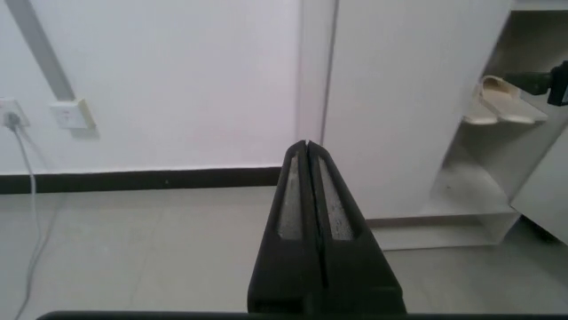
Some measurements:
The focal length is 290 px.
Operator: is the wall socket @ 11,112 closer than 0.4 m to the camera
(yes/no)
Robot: No.
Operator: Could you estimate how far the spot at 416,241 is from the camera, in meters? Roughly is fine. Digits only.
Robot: 0.71
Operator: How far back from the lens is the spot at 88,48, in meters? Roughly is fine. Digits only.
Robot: 0.59
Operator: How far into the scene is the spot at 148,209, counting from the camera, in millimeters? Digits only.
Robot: 763
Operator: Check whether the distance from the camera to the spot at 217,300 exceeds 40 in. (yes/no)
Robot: No.
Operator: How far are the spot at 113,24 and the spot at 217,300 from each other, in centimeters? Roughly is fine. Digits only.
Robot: 60
